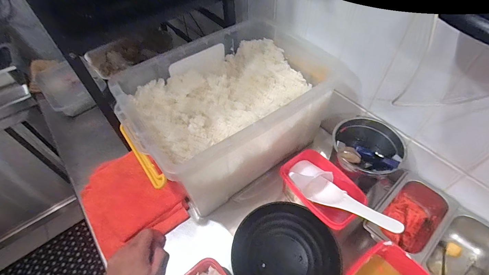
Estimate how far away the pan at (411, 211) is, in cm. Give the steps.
Opposite edges: (416, 175), (375, 240)
True size ≈ 15.0 cm
Apparent size = sqrt((416 - 375)^2 + (240 - 175)^2) = 77 px
Focal length ≈ 250 px
Depth = focal length * true size / apparent size = 250 * 15.0 / 77 = 48.7 cm
